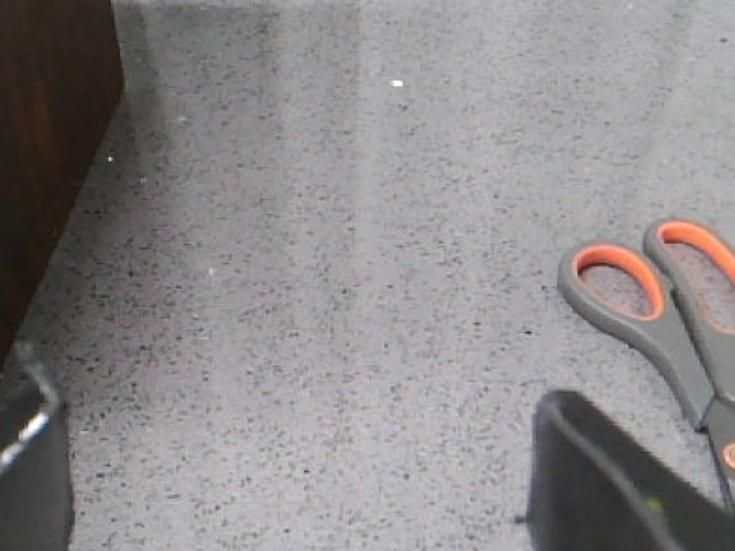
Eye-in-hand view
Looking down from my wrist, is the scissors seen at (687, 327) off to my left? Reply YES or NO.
NO
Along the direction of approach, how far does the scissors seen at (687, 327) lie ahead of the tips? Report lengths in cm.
22.3 cm
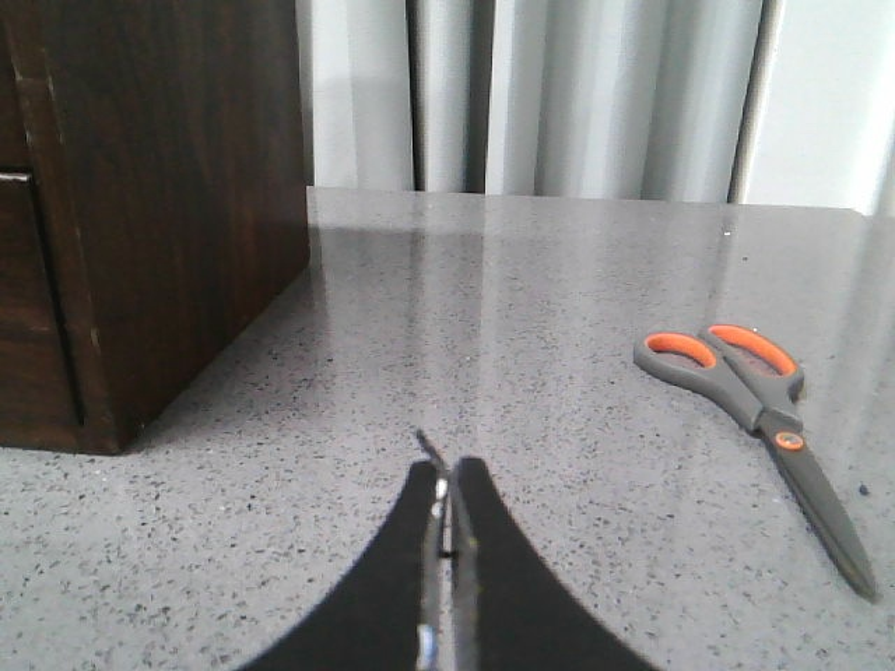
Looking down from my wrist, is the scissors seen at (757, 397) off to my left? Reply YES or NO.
NO
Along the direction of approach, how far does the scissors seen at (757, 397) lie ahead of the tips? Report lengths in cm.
18.8 cm
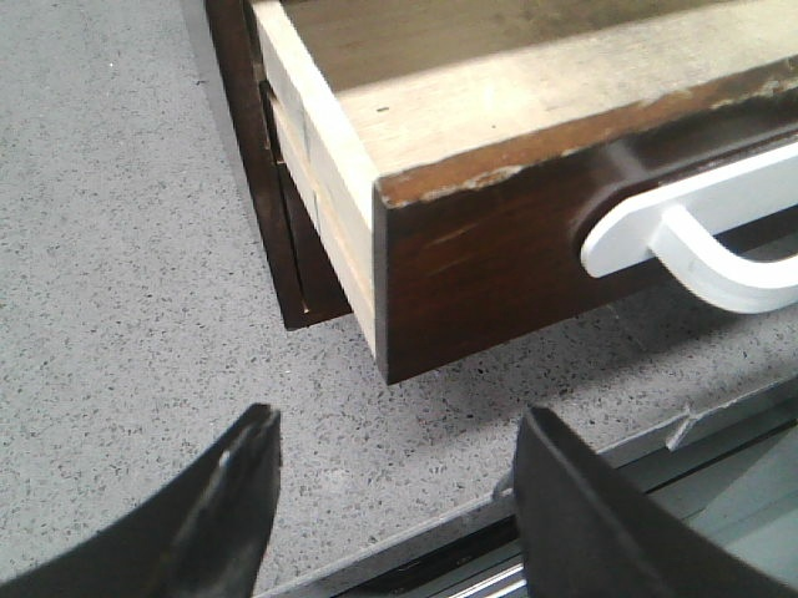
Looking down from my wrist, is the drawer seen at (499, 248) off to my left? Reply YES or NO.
NO
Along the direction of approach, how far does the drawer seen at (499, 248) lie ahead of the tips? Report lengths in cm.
4.5 cm
